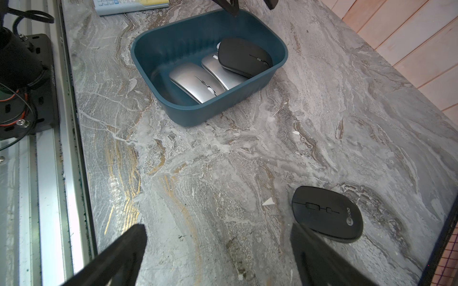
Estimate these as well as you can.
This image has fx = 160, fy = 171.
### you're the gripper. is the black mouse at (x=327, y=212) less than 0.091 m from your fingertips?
no

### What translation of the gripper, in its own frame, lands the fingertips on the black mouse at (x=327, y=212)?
right 0.141 m, then down 0.086 m, then forward 0.089 m

